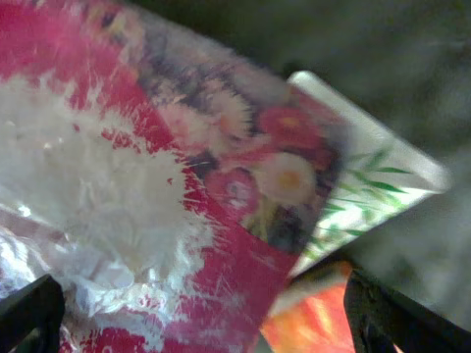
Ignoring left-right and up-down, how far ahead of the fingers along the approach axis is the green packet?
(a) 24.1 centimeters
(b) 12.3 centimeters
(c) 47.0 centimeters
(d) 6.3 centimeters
(d) 6.3 centimeters
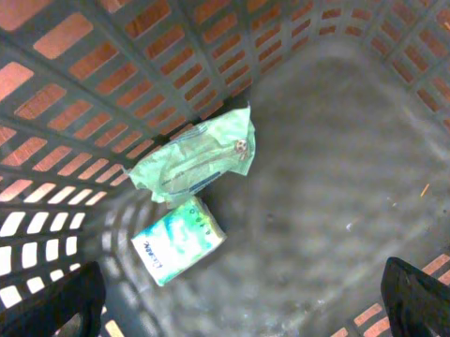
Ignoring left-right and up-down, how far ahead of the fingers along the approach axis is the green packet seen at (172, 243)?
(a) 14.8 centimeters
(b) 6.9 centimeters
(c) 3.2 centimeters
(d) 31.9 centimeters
(a) 14.8 centimeters
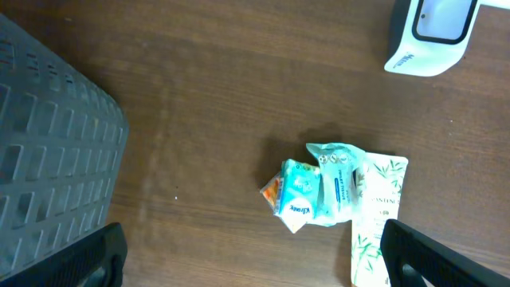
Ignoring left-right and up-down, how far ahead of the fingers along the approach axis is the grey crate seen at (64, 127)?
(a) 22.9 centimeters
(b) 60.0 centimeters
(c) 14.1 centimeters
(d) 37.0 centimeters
(c) 14.1 centimeters
